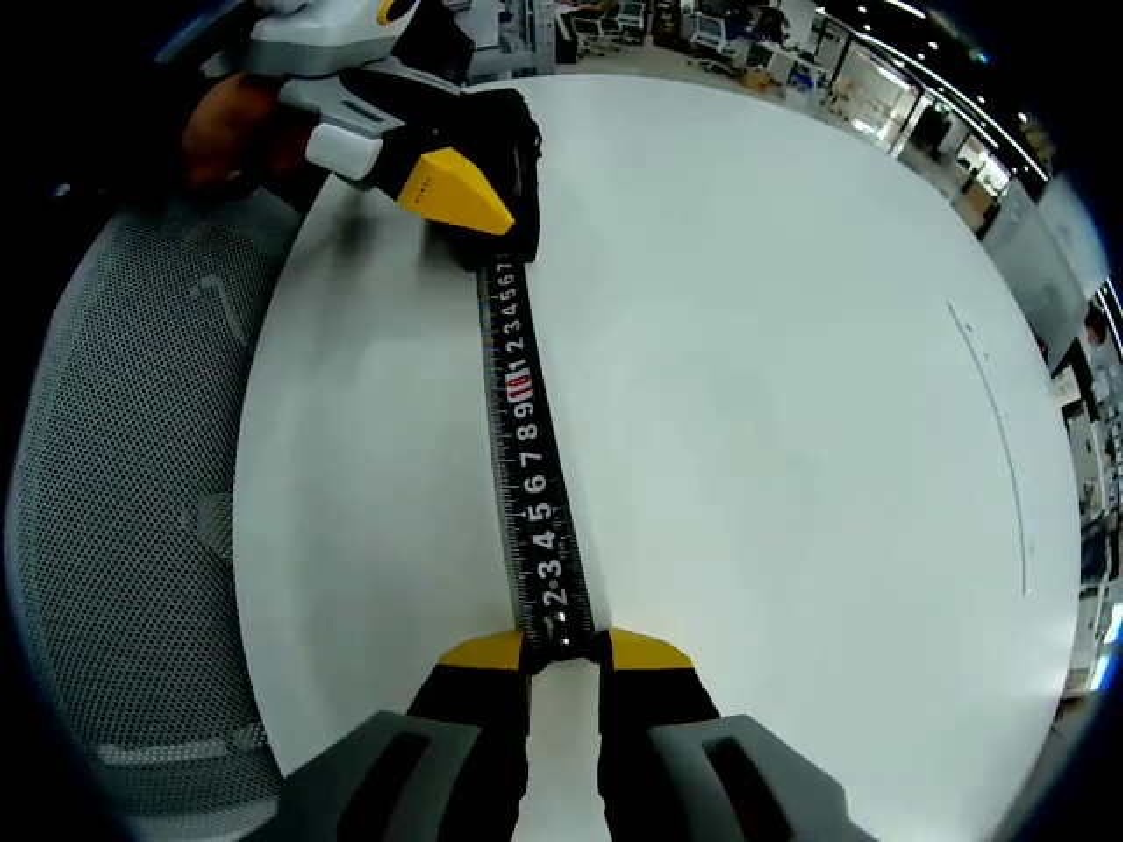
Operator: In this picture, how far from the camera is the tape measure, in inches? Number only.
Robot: 4.7
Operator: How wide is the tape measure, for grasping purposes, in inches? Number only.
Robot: 0.9
